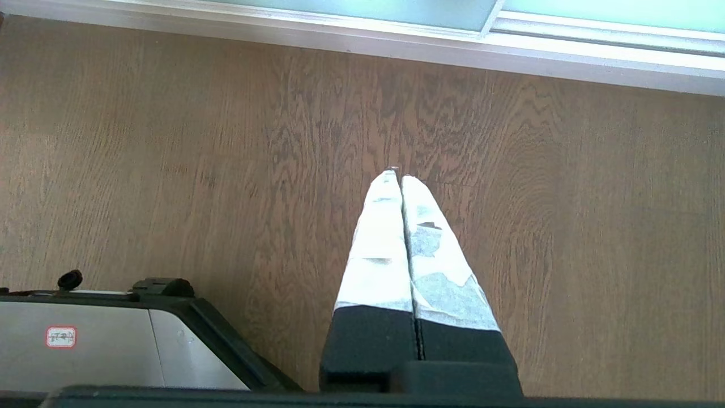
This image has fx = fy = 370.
the surface at (554, 192) distance from viewpoint (centimetres) = 66.7
measured depth of the surface at (596, 211) (centimetres) = 66.4
the surface at (316, 103) → the surface at (596, 211) length (centimetres) = 55.6
the surface at (268, 38) depth value (centimetres) = 68.5
the surface at (268, 38) ↔ the surface at (554, 192) distance (centimetres) = 60.6
the surface at (56, 183) depth (from camera) (centimetres) = 68.1
the surface at (575, 238) camera distance (centimetres) = 66.0
the surface at (614, 145) z-depth (centimetres) = 67.4
